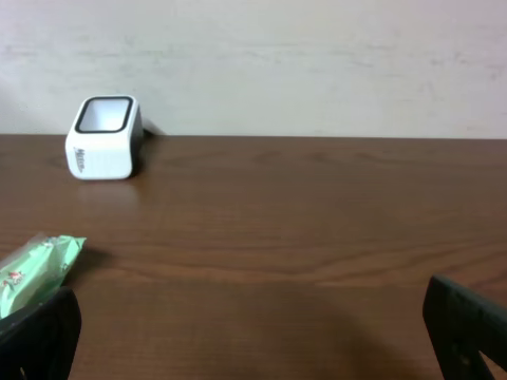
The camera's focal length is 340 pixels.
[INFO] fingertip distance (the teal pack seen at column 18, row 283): 25 cm.
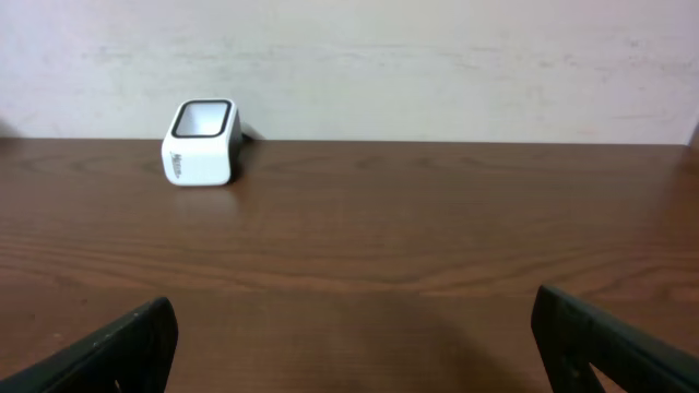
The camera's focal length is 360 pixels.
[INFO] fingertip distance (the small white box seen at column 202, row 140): 42 cm.
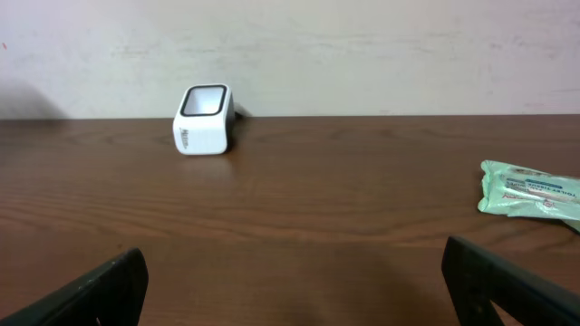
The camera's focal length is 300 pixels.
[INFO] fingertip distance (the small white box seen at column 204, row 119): 40 cm.
